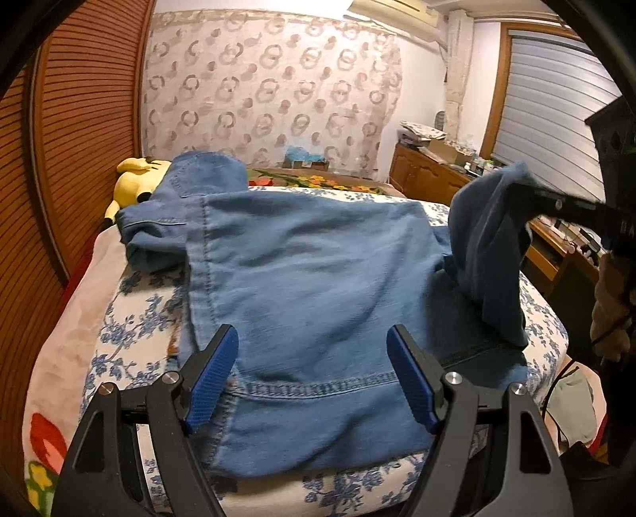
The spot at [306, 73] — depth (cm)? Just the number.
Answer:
149.1
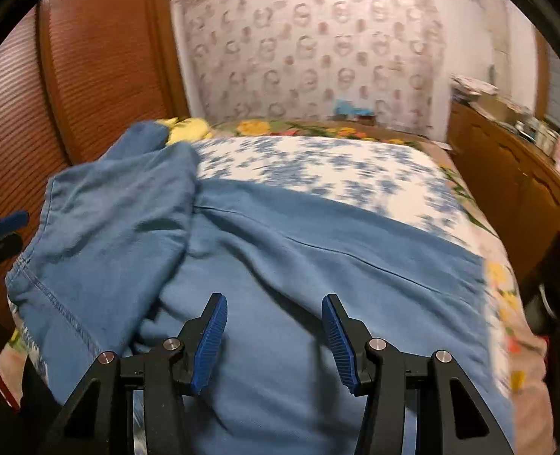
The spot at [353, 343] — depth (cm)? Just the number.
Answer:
7.7
